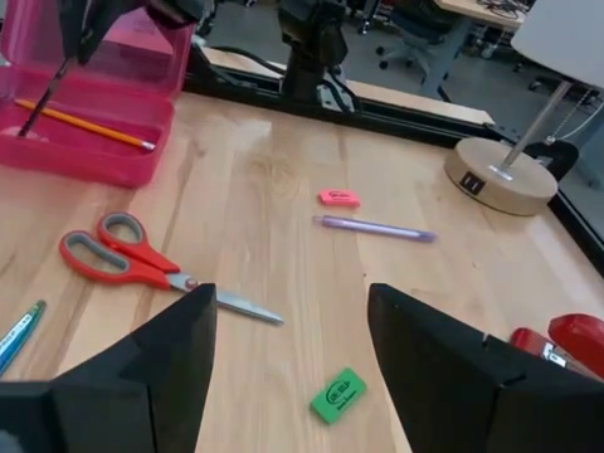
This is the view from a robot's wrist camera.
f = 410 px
Q: The green eraser at (344, 390) less wide than 1 centimeter? Write 1 for yes and 0 for no.
A: 0
Q: So how far away from us is the red-handled scissors at (142, 264) in this picture, in cm?
A: About 33.6 centimeters.
Q: Any idea how far the green eraser at (344, 390) is from the red-handled scissors at (142, 264), in cm?
A: About 18.5 centimeters.
